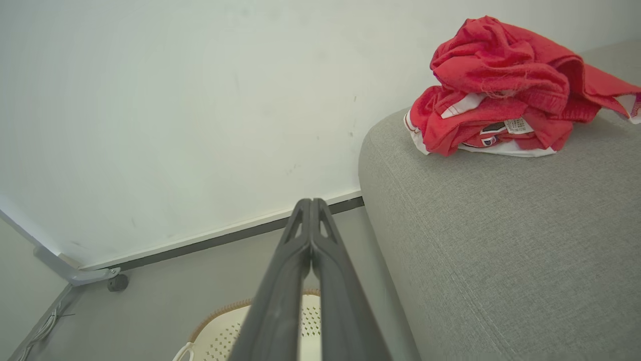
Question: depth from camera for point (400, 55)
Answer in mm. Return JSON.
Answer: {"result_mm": 555}

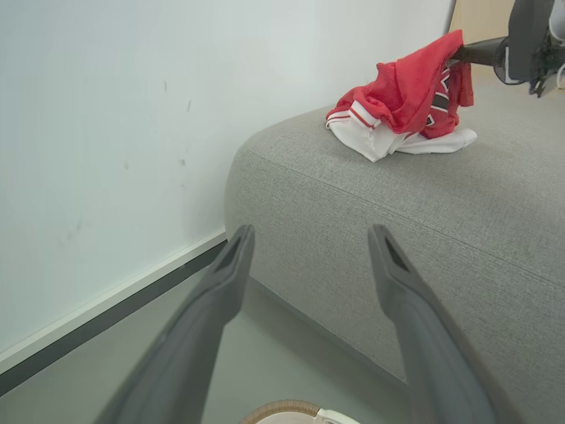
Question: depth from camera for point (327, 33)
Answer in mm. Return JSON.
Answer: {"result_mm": 688}

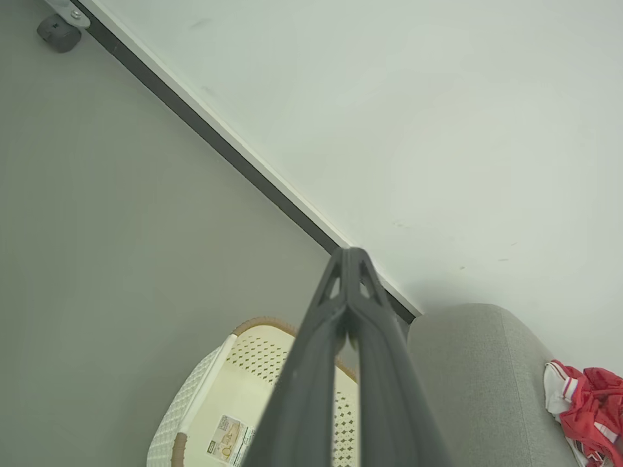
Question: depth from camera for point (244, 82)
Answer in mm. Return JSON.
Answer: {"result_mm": 622}

